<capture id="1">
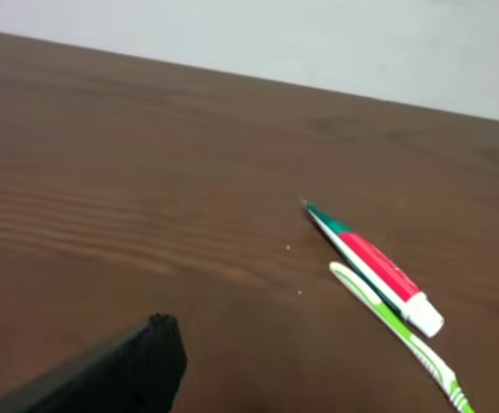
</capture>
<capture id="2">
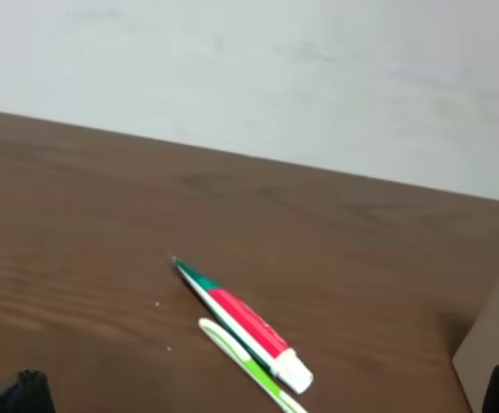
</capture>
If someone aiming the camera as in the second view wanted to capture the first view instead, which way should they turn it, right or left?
left
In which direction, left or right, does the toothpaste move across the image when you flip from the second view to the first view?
right
